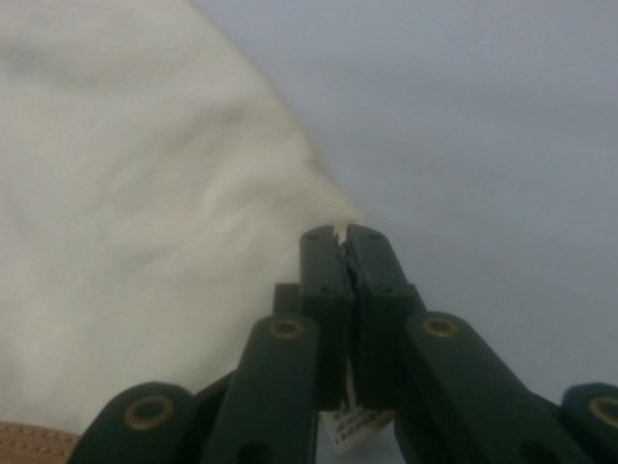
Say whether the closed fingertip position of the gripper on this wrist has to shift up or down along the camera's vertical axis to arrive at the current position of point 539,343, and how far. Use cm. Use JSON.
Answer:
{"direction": "down", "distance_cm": 2.2}

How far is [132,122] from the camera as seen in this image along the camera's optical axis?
0.145m

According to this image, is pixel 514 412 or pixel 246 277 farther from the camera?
pixel 246 277

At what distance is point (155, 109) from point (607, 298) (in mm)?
149

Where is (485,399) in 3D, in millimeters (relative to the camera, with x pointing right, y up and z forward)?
(22, -21, 53)

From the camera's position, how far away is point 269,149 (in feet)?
0.423

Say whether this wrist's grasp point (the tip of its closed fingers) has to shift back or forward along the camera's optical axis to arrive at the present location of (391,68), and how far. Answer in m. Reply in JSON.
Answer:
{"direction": "forward", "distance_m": 0.027}

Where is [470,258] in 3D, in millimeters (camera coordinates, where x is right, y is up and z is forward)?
(44, -7, 115)

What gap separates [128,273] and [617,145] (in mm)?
150

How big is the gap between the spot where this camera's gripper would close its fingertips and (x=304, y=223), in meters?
0.013

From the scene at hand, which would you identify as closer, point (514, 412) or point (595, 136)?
point (514, 412)

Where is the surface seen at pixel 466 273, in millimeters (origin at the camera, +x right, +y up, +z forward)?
(42, -11, 114)

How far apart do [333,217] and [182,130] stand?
0.209ft

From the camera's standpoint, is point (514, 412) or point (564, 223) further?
point (564, 223)

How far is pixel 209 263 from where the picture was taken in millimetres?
121

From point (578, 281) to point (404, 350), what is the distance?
2.78 inches

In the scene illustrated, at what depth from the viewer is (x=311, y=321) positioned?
0.071m

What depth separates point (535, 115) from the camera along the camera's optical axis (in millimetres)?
130

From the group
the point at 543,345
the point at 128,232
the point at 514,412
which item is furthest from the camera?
the point at 128,232

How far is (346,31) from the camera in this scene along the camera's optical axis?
0.479ft

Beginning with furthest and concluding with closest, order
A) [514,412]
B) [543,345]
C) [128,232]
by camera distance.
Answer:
[128,232]
[543,345]
[514,412]

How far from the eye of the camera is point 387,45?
0.469 feet

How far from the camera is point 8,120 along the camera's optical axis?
157 millimetres

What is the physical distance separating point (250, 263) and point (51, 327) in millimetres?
63

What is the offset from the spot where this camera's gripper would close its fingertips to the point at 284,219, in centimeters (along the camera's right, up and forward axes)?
(-1.4, 1.0, 0.7)

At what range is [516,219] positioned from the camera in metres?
0.118

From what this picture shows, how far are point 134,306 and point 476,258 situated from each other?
0.319 feet
